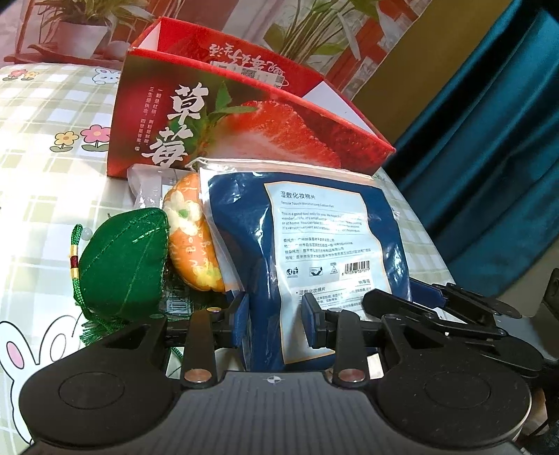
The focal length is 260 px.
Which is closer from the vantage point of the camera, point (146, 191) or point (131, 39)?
point (146, 191)

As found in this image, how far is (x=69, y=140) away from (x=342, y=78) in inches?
24.72

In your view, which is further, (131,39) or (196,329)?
(131,39)

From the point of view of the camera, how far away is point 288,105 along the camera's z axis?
207 millimetres

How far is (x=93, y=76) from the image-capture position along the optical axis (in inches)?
11.63

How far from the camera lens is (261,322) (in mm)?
131

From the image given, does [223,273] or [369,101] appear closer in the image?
[223,273]

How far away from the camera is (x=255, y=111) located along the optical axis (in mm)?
204

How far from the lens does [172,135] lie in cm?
19.9

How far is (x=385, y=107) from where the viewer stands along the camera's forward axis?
0.675m

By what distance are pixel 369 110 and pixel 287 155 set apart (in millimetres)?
579

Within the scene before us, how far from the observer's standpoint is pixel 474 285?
44.2cm

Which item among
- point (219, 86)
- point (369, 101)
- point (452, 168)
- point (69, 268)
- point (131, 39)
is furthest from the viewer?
point (369, 101)

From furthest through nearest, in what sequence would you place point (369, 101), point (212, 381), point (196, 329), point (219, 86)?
point (369, 101) → point (219, 86) → point (196, 329) → point (212, 381)

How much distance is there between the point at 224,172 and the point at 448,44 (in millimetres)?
850

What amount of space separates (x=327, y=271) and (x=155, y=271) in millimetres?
96

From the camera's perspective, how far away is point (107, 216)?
181 mm

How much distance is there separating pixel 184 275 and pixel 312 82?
416mm

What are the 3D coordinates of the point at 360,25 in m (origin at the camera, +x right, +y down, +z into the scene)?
(0.212, -0.508, 0.458)

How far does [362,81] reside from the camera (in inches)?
23.19

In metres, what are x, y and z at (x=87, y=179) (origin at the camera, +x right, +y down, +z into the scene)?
(-0.170, -0.049, 0.189)

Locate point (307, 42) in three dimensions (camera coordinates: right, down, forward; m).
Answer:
(0.079, -0.449, 0.489)

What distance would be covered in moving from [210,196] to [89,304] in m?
0.093
